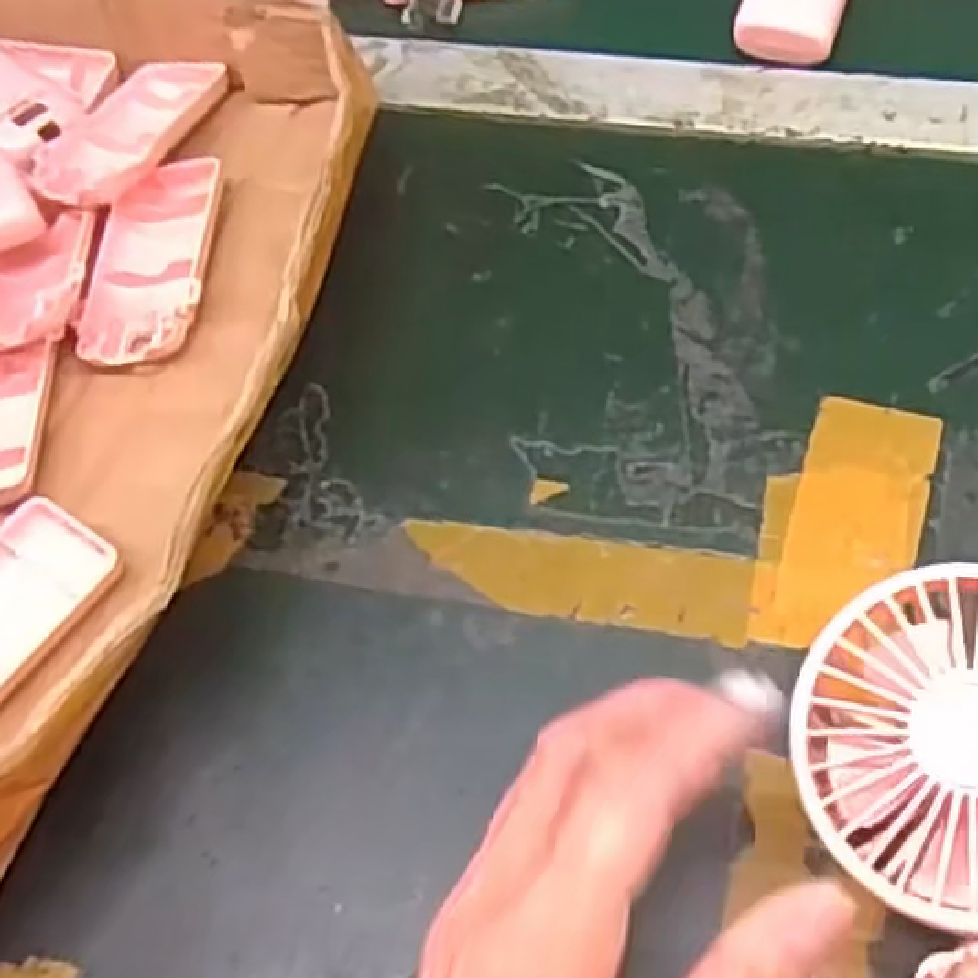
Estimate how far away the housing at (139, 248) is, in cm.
46.7
